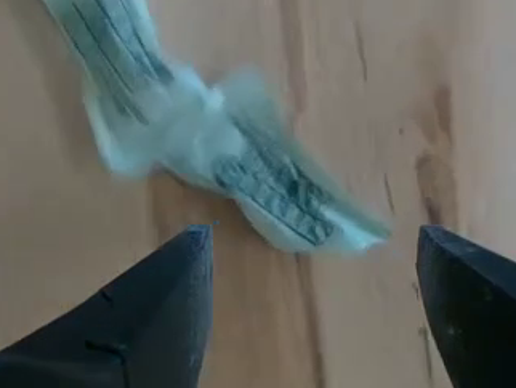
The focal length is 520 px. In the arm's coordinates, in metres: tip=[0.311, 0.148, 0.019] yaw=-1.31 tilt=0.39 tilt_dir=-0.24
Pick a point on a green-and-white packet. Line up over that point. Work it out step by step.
Green-and-white packet: at (170, 122)
Spot straight below the gripper: (294, 226)
Offset right in the picture ≈ -0.031 m
Offset up in the picture ≈ 0.027 m
Picture right, in the arm's axes = (cos(yaw), sin(yaw)) = (cos(-1.31), sin(-1.31)) = (0.258, -0.966)
Picture up, in the arm's axes = (-sin(yaw), cos(yaw)) = (0.966, 0.258)
Move = offset right × picture right + offset up × picture up = -0.031 × (0.258, -0.966) + 0.027 × (0.966, 0.258) = (0.018, 0.037) m
Goal = tip + move = (0.311, 0.148) + (0.018, 0.037) = (0.329, 0.185) m
Length of the move = √(0.018² + 0.037²) = 0.041 m
Lined up to begin with (within 0.02 m)? 0.041 ≥ 0.02, so no
